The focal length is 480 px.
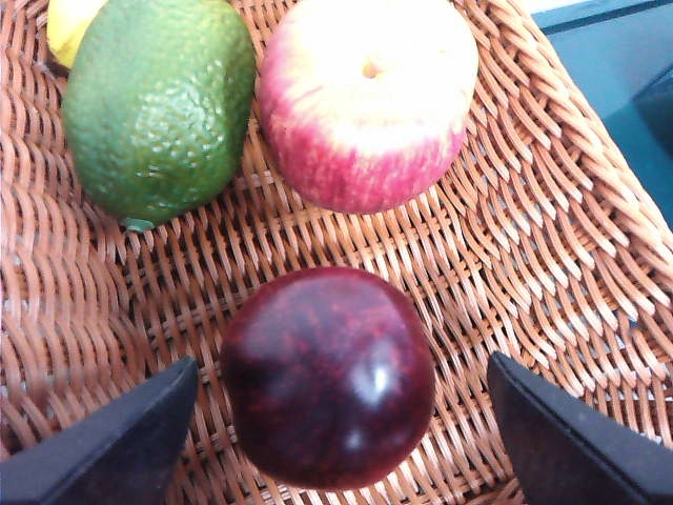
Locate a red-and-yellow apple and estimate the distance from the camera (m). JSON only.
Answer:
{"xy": [367, 100], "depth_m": 0.133}

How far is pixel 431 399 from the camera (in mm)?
124

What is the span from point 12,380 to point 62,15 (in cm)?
13.3

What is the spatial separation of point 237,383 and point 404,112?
8.5cm

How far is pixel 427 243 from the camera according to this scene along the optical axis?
192mm

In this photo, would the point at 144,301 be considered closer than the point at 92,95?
No

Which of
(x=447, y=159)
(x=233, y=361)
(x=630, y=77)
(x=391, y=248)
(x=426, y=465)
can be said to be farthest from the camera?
(x=630, y=77)

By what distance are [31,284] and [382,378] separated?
0.332ft

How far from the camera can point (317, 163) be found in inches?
5.43

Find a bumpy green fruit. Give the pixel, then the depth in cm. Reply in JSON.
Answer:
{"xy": [159, 104], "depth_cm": 14.0}

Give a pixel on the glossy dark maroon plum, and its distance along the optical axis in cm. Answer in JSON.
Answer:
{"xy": [328, 378], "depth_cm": 11.0}

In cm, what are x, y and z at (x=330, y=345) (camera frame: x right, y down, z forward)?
(-0.3, 2.2, 11.2)

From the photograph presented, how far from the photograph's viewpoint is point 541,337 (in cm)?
17.6

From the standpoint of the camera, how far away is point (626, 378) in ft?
0.505

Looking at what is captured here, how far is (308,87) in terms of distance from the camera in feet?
0.437

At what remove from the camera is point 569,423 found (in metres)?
0.086

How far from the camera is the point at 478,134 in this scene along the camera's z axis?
18.2 centimetres

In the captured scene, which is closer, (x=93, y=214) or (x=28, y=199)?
(x=28, y=199)

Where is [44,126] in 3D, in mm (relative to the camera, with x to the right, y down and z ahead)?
(-106, -45, 170)

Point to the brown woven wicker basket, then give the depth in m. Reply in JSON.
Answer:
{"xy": [547, 262], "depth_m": 0.167}

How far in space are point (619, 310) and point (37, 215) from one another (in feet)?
0.609
